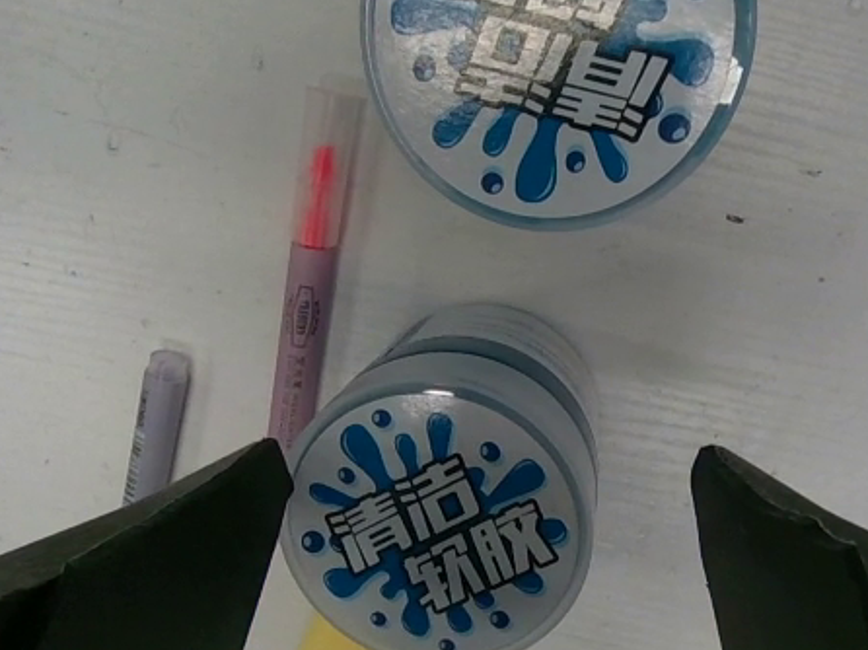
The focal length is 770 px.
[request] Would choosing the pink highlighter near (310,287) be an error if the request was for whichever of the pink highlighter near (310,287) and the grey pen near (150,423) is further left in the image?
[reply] Yes.
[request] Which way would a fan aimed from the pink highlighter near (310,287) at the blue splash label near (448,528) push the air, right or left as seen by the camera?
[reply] Right.
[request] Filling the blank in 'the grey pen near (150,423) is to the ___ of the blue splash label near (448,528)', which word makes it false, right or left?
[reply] Right.
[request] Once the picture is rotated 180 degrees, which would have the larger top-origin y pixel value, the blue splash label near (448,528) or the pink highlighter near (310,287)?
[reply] The pink highlighter.
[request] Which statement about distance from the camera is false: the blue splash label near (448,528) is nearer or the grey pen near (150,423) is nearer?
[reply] The grey pen is nearer.
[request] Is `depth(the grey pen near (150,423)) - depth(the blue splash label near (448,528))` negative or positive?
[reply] Positive.
